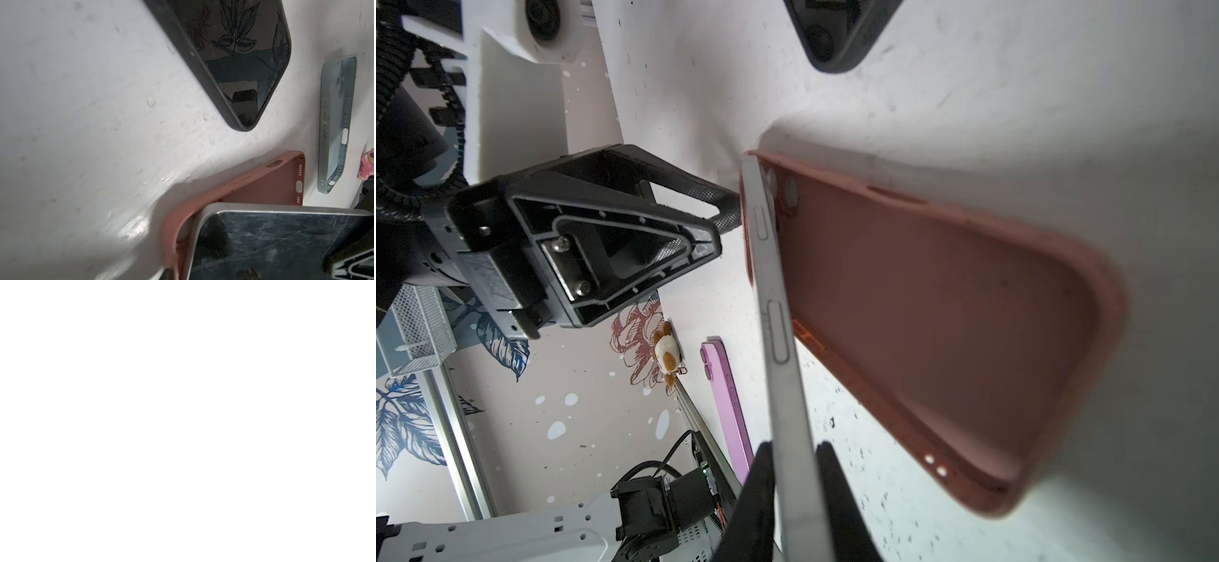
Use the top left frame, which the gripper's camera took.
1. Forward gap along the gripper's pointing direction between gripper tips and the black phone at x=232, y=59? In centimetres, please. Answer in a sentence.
The axial distance from the jaws to the black phone at x=232, y=59 is 4.8 cm.
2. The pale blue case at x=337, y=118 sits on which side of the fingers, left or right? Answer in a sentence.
In the photo, the pale blue case at x=337, y=118 is found to the right of the gripper.
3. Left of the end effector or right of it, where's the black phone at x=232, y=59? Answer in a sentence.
The black phone at x=232, y=59 lies to the gripper's right.
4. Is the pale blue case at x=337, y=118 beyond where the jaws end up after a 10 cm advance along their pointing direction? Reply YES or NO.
YES
